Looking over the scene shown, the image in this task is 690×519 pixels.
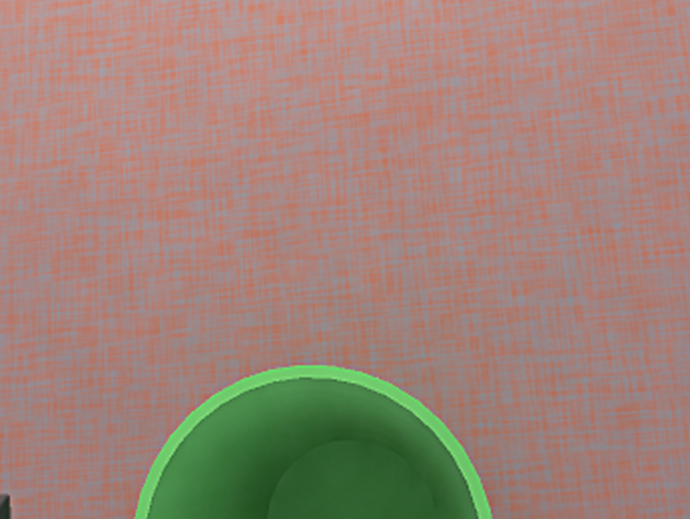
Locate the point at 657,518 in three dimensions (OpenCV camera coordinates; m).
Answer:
(0.095, 0.079, 0.284)

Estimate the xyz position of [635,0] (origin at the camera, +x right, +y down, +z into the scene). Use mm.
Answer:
(98, -87, 320)

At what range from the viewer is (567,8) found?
0.322 metres

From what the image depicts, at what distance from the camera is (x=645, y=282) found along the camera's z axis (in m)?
0.299

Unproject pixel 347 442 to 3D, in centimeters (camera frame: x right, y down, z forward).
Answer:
(0.1, 5.9, 29.7)

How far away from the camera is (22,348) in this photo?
12.74 inches

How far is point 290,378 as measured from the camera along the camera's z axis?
0.738 feet

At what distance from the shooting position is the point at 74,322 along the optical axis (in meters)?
0.323

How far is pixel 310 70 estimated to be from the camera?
1.085 ft

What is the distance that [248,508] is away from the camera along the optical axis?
0.919 feet

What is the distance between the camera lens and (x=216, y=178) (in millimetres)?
327

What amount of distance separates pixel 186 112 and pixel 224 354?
0.088 meters

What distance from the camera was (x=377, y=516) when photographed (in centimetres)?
29.1
